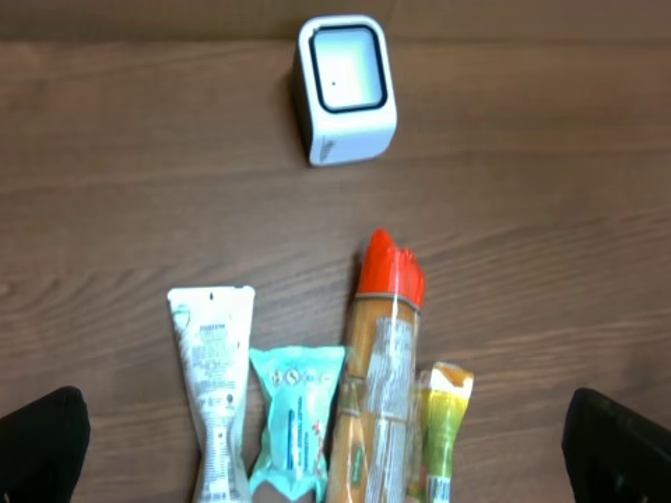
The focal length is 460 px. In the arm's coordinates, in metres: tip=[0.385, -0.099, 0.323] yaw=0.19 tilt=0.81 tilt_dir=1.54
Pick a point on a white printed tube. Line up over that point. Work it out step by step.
White printed tube: at (210, 309)
Going straight down, the gripper lands at: (238, 407)
Gap right in the image ≈ -0.029 m
Gap up in the image ≈ 0.084 m
Image right, in the arm's axes = (cos(yaw), sin(yaw)) = (cos(0.19), sin(0.19)) = (0.982, 0.189)
Image up, in the arm's axes = (-sin(yaw), cos(yaw)) = (-0.189, 0.982)
Move = gap right · image right + gap up · image up = -0.029 · (0.982, 0.189) + 0.084 · (-0.189, 0.982) = (-0.044, 0.077) m
New position = tip + move = (0.385, -0.099) + (-0.044, 0.077) = (0.341, -0.022) m
Distance to move = √((-0.044)² + 0.077²) = 0.089 m
Lined up before moving (within 0.02 m)? 0.089 ≥ 0.02, so no
